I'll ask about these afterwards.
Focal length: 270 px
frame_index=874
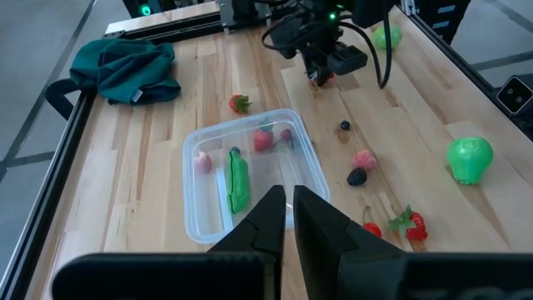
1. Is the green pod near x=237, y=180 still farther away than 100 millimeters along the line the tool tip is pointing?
yes
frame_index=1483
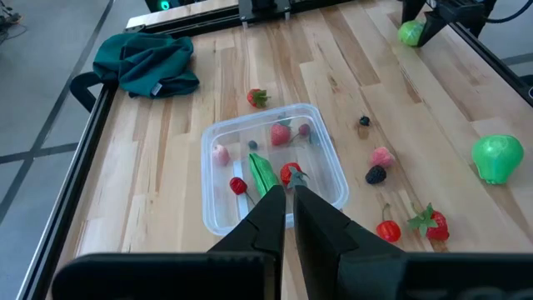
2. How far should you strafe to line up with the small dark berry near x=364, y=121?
right 145 millimeters
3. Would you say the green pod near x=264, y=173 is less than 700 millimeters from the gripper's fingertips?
yes
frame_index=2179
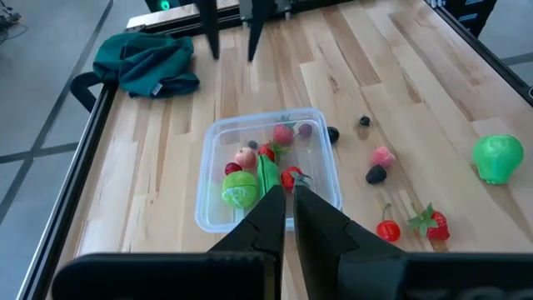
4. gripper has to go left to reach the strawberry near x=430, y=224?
no
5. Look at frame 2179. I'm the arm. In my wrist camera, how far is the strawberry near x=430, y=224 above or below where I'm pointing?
down 132 millimeters
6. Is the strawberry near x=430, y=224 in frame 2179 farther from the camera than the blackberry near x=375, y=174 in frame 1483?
no
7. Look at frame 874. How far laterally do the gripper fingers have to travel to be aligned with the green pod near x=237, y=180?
left 56 millimeters
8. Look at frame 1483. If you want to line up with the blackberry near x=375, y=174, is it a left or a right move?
right
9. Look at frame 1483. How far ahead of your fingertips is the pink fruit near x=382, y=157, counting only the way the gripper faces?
260 millimeters
